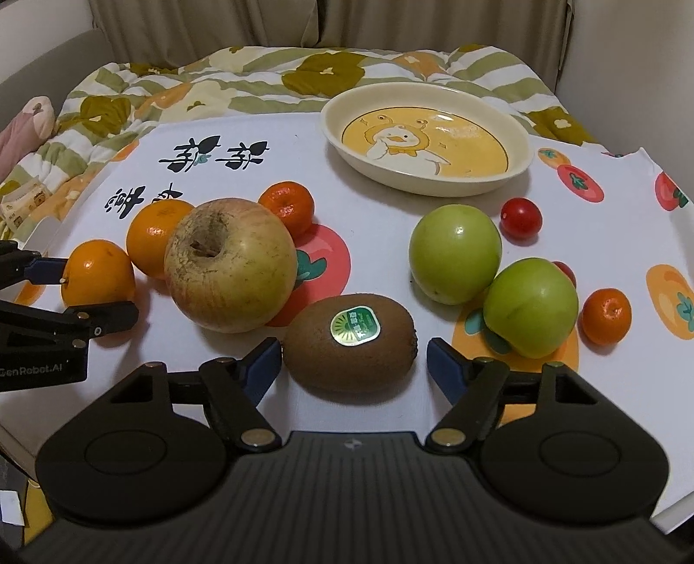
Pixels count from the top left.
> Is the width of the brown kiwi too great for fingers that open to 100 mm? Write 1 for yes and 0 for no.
0
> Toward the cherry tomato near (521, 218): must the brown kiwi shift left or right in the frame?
Right
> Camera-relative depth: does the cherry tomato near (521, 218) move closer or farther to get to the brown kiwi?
Closer
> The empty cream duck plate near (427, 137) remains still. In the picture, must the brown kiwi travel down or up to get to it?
Up
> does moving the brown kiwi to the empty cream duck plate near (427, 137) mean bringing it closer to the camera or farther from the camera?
Farther
